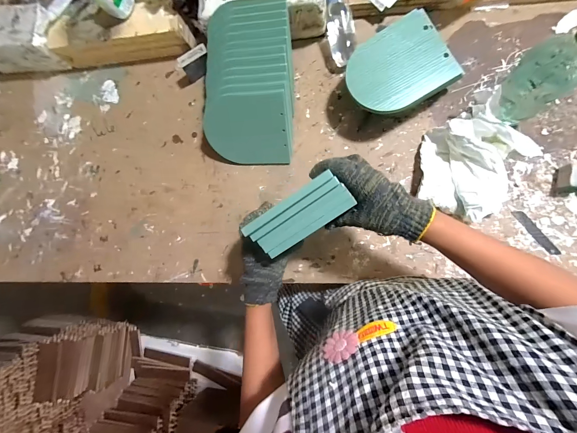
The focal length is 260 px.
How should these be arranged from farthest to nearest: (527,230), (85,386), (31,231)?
(85,386)
(31,231)
(527,230)

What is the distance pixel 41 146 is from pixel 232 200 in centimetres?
55.3

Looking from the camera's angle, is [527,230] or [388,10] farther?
[388,10]

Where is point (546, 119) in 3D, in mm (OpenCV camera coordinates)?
(500, -189, 514)

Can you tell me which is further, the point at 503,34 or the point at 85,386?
the point at 85,386

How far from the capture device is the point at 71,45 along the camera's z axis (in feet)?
2.046

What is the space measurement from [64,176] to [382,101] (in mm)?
774

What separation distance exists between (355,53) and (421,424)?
0.545 m

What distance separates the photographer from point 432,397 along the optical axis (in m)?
0.175

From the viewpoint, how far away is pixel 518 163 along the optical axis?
51.0 centimetres

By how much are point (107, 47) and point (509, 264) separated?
872 mm

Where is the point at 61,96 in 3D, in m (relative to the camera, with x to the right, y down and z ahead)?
(-0.596, -0.315, 0.696)

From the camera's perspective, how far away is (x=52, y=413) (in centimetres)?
129.4

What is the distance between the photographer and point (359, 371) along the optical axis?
23.4 cm

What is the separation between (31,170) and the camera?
0.689 metres

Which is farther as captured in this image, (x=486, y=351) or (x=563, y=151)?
(x=563, y=151)

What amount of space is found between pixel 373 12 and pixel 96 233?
0.814 m

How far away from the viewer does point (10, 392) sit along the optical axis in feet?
3.794

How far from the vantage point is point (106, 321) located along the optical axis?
4.482 ft

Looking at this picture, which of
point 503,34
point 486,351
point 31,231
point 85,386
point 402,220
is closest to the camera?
point 486,351

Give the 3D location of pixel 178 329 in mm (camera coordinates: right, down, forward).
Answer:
(-628, 647, 1513)

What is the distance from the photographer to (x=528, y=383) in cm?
18.0
